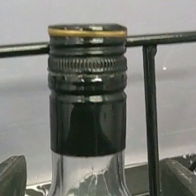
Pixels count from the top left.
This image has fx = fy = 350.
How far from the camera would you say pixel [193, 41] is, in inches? Pixel [193, 41] sits about 6.2 inches away.
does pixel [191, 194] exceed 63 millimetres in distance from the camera yes
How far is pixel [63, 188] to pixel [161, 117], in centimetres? Looks like 20.3 centimetres.
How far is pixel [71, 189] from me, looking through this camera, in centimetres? Depth: 11.8 centimetres.
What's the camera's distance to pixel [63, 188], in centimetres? Approximately 12.0 centimetres.
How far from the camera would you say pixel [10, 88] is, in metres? 0.231 metres or so.
